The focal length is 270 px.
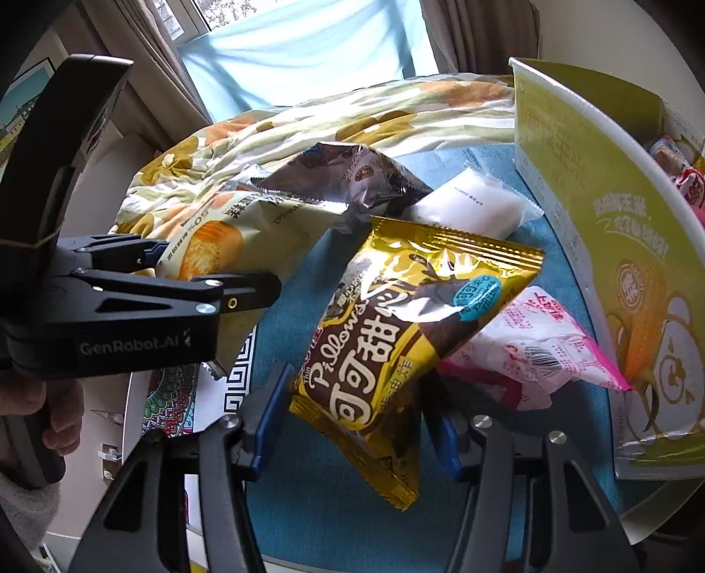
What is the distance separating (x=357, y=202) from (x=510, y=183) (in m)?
0.171

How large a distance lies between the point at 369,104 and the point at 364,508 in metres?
0.981

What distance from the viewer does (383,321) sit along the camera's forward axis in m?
0.089

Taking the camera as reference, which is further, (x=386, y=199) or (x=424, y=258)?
(x=386, y=199)

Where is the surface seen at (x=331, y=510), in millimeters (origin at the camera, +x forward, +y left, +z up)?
(125, 13, -124)

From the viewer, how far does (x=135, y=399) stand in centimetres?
17.0

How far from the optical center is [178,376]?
7.81 inches

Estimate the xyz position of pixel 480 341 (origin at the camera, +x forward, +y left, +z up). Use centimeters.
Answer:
(11.4, -5.9, -1.9)

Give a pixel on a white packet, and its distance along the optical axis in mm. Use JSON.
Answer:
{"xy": [471, 203], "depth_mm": 174}

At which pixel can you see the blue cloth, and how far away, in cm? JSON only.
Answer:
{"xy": [308, 506], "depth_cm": 12.8}

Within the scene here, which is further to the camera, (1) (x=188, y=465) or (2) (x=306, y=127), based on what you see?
(2) (x=306, y=127)

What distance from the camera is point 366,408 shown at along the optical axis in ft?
0.276

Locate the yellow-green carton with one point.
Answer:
(586, 198)

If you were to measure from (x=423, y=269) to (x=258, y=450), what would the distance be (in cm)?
8.2

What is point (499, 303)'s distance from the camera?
0.257 feet

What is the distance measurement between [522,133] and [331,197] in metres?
0.183

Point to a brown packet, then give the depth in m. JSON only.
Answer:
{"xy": [352, 176], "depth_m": 0.171}

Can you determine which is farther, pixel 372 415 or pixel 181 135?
pixel 181 135

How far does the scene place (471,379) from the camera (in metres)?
0.120

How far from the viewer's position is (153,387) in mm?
192

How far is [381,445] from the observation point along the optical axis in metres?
0.086
